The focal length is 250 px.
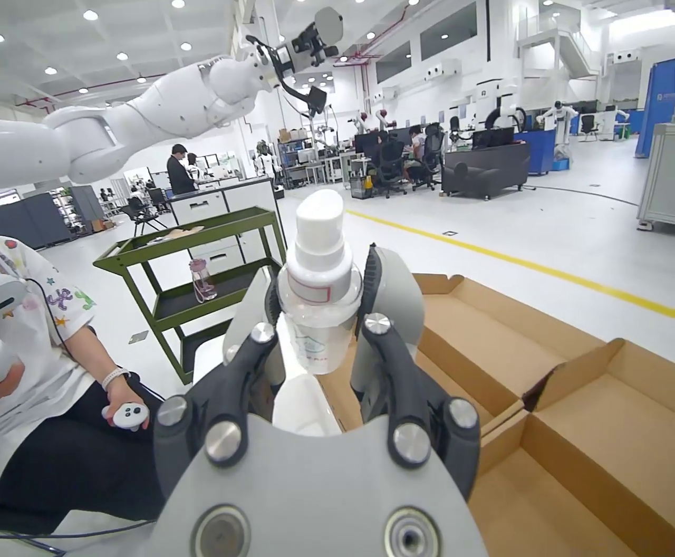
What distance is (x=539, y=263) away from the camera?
171.6cm

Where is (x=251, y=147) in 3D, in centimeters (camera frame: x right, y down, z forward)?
(-192.2, -287.1, 599.3)

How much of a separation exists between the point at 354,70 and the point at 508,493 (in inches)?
299.91

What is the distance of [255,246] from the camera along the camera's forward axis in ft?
6.258

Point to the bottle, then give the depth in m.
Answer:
[320,306], 0.102 m

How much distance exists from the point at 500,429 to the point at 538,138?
484.1 cm

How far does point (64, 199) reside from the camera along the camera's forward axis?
14.165 ft

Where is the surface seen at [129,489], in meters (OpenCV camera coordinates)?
(-0.414, 0.458, 0.472)

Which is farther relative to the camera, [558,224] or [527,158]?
[527,158]

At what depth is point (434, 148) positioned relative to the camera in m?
4.379

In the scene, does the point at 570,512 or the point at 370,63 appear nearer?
the point at 570,512

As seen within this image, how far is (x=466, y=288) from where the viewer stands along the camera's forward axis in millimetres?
615

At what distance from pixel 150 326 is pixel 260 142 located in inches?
235.13

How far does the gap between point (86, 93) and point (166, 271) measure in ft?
19.703

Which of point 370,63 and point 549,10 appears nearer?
point 549,10

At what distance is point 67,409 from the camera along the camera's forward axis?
51.4cm

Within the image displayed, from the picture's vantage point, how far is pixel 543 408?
284mm

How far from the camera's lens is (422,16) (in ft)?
16.864
